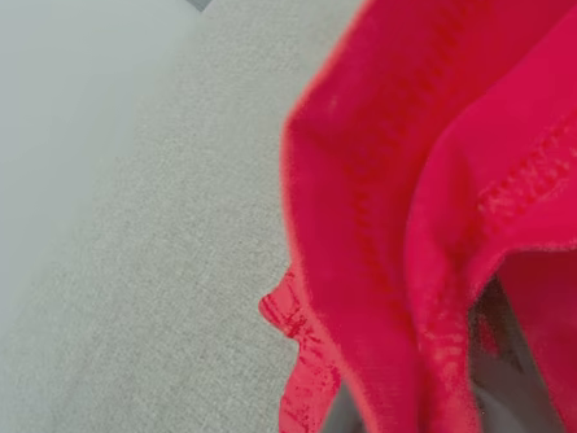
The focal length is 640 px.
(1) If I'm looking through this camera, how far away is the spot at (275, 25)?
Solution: approx. 487 mm
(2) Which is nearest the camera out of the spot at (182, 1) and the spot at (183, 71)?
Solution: the spot at (183, 71)
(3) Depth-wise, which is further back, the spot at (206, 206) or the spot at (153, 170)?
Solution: the spot at (153, 170)
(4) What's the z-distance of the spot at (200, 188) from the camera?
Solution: approx. 429 mm
